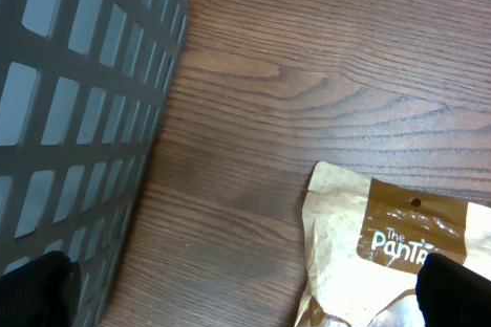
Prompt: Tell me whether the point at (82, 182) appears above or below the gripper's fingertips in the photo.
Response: above

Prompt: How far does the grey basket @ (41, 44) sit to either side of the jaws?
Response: left: 6.4cm

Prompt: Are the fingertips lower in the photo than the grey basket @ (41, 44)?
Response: yes

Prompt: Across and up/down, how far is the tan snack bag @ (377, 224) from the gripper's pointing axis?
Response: right: 9.9cm, then down: 8.0cm

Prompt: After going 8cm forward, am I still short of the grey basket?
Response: no

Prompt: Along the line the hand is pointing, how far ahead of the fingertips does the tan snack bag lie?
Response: 12.2cm

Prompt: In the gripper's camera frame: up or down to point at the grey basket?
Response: up

